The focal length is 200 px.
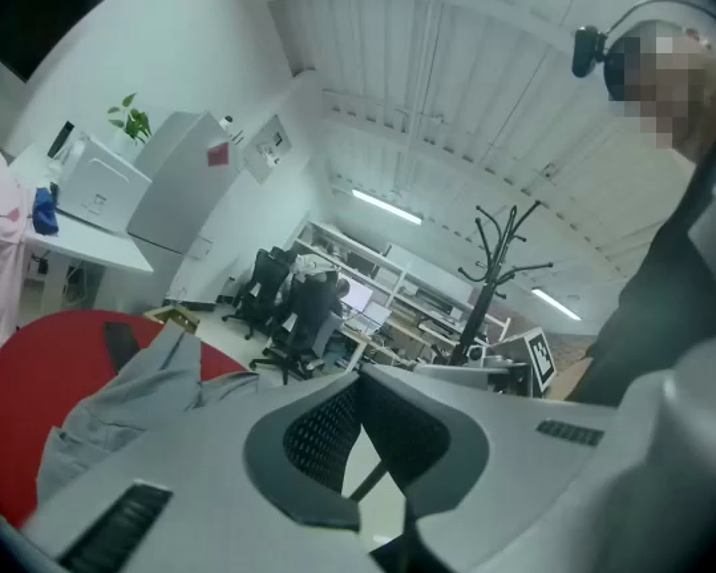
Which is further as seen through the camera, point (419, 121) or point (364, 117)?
point (364, 117)

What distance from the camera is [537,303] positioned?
10.853 ft

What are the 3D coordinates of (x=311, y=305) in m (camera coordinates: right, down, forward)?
(-0.384, 0.156, 1.629)

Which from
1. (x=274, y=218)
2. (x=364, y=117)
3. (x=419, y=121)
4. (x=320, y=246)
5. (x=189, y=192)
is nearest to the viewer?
(x=189, y=192)

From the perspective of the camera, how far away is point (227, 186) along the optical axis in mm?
1173

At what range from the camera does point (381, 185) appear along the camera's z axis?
2.95 m

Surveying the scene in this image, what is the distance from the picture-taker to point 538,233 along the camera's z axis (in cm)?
188.2

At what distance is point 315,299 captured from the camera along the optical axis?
1.63 metres

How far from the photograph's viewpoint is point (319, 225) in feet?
10.47

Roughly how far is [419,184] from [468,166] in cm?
86.9

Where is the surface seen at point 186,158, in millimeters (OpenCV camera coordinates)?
(-976, -705, 792)

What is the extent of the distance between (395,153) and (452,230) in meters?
1.63

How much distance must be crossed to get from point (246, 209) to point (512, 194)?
276.3cm

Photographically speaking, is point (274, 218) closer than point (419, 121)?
No

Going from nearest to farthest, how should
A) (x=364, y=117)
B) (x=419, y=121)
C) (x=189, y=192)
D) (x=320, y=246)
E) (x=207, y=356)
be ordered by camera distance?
1. (x=207, y=356)
2. (x=189, y=192)
3. (x=419, y=121)
4. (x=364, y=117)
5. (x=320, y=246)

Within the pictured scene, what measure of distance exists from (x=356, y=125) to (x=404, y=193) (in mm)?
1294

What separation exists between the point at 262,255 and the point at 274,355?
3.631 ft

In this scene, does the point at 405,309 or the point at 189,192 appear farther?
the point at 405,309

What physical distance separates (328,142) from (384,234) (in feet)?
7.01

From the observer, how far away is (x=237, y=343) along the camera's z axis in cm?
191.4

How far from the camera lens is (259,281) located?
2125mm

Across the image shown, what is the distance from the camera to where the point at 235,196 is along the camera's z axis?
1615mm

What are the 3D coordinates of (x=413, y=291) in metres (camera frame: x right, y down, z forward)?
(0.969, 0.098, 3.401)
